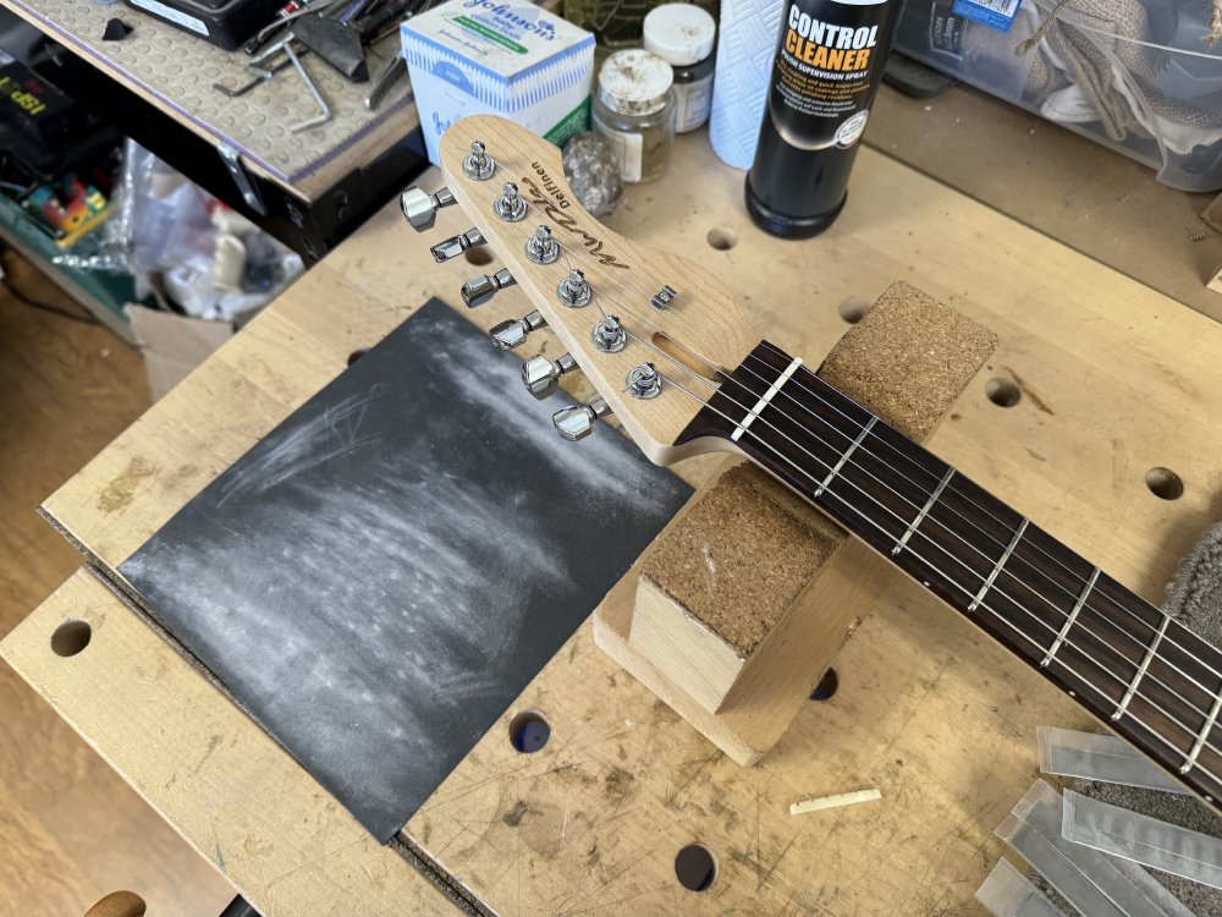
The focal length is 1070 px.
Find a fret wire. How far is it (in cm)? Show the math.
Position in the image: (1072, 620)
Opposite edges: (1044, 666), (1097, 567)
Apparent size = sqrt((1097 - 1044)^2 + (666 - 567)^2) = 112 px
Real size ≈ 5.0 cm
Depth = focal length * real size / apparent size = 1070 * 5.0 / 112 = 47.8 cm
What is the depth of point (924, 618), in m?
0.58
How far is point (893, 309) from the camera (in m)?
0.54
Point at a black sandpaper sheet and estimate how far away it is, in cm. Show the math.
Position in the image: (398, 560)
Opposite edges: (232, 692), (604, 428)
Apparent size = sqrt((604 - 232)^2 + (692 - 428)^2) = 456 px
Real size ≈ 25.1 cm
Depth = focal length * real size / apparent size = 1070 * 25.1 / 456 = 58.9 cm
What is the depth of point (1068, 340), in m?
0.67
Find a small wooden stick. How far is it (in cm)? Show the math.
Position in the image: (834, 801)
Opposite edges: (790, 810), (881, 794)
Apparent size = sqrt((881 - 790)^2 + (810 - 794)^2) = 92 px
Real size ≈ 4.7 cm
Depth = focal length * real size / apparent size = 1070 * 4.7 / 92 = 54.7 cm
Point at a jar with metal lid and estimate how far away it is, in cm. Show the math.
Position in the image: (636, 113)
Opposite edges: (629, 50), (643, 180)
Apparent size = sqrt((643 - 629)^2 + (180 - 50)^2) = 131 px
Real size ≈ 8.3 cm
Depth = focal length * real size / apparent size = 1070 * 8.3 / 131 = 67.8 cm
